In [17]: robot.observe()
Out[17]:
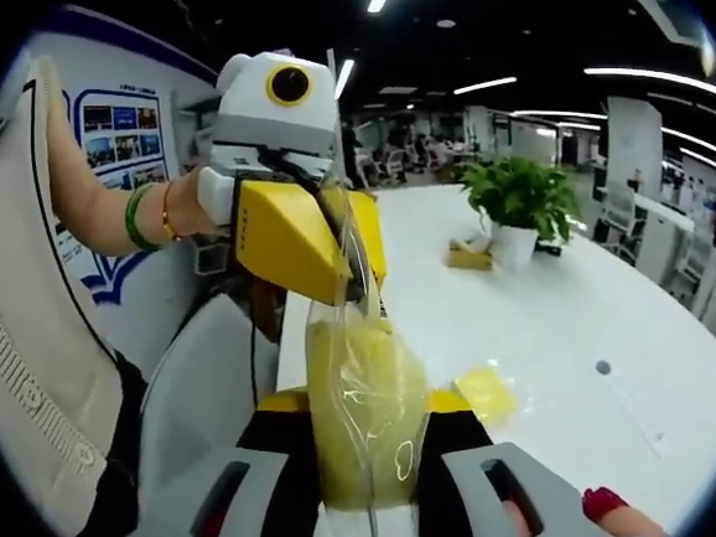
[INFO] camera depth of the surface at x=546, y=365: 37 centimetres
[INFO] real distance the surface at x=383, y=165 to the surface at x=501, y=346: 574 centimetres
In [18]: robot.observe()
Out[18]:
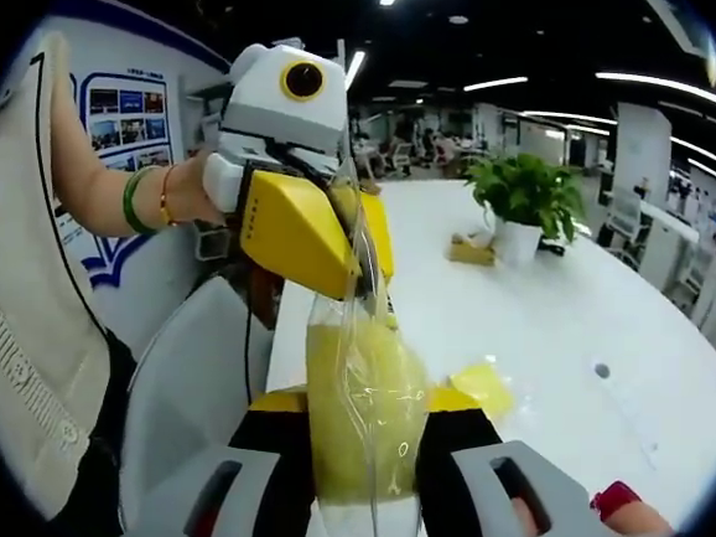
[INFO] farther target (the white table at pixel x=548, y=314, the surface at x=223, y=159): the white table at pixel x=548, y=314
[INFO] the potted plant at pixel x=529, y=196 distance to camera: 55 centimetres
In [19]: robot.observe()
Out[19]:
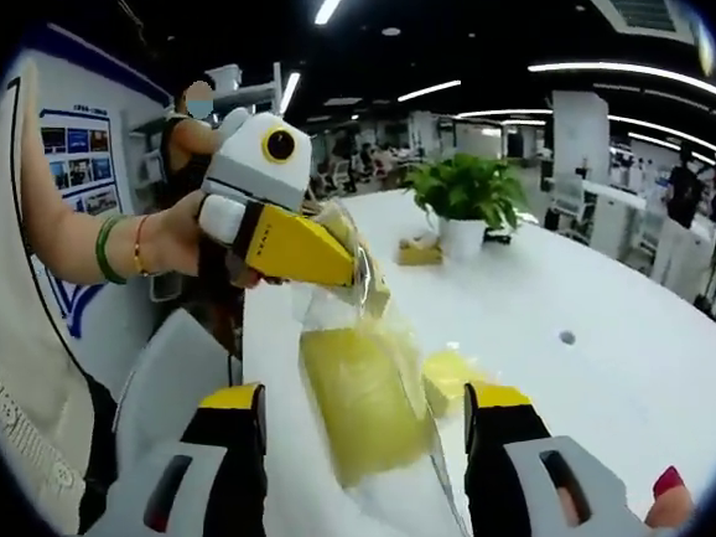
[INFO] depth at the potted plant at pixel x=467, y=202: 66 centimetres
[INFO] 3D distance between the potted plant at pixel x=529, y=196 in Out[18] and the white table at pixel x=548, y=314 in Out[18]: 30 centimetres
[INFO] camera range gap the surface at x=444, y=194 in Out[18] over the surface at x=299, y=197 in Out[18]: 136 centimetres
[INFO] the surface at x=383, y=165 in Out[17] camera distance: 560 centimetres
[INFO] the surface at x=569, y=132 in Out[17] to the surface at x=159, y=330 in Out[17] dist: 687 centimetres
